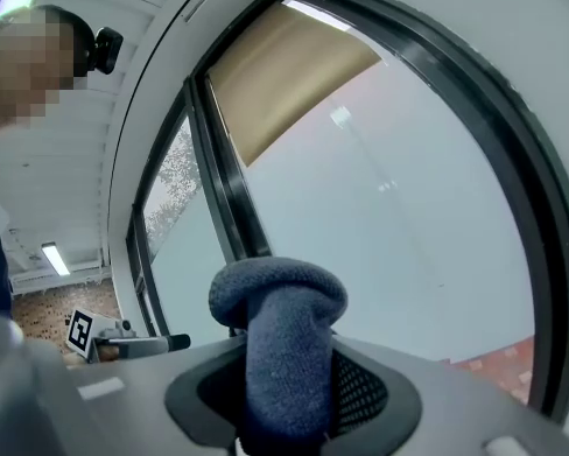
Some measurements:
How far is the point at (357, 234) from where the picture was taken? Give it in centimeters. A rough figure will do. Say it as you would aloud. Forty-three centimetres.
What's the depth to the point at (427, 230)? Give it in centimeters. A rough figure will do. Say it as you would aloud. Thirty-three centimetres.
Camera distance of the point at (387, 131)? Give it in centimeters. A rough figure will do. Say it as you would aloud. Thirty-seven centimetres.
